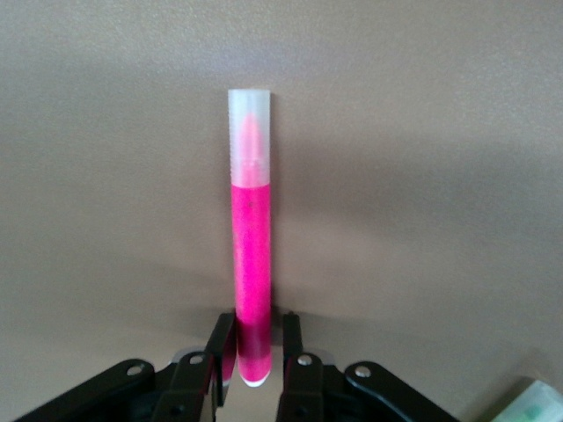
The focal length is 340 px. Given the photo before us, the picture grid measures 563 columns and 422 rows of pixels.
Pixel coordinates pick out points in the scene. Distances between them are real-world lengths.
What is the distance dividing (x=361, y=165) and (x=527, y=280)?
0.087 metres

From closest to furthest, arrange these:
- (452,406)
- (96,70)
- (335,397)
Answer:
(335,397)
(96,70)
(452,406)

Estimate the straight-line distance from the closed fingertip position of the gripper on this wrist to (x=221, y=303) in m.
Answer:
0.025

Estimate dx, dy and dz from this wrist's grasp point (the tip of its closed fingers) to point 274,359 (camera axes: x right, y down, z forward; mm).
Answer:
(6, 13, 4)

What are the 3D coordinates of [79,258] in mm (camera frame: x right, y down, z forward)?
(-97, 22, 160)

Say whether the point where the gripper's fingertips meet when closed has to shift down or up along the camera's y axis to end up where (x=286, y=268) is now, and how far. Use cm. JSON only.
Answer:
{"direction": "up", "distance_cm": 3.5}

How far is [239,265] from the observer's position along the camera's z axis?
0.139 m

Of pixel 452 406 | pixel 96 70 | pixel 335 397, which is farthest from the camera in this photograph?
pixel 452 406

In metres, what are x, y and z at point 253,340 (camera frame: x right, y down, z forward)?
(-0.013, 0.056, 0.149)

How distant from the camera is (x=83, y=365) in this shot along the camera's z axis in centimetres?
18.1

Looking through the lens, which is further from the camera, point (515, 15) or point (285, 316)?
point (285, 316)

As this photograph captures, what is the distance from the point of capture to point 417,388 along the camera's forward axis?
165 mm

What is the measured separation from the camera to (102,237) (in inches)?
6.12

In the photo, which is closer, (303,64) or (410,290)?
(303,64)

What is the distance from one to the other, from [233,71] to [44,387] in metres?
0.199

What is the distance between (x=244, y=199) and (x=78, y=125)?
0.252ft

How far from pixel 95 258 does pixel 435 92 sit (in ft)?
0.531

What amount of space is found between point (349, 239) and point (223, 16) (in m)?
0.099

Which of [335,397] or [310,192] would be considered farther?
[310,192]

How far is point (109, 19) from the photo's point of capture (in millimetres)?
126

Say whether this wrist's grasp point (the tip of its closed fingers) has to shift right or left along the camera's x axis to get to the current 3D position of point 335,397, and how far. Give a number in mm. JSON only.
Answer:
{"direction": "right", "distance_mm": 27}

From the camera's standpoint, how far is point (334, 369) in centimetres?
12.1

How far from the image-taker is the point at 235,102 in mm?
124

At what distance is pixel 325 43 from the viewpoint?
0.399 ft

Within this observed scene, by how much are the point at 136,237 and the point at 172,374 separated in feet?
0.209

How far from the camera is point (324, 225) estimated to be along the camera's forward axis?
14.3cm

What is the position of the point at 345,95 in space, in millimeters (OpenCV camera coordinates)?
(23, -44, 126)
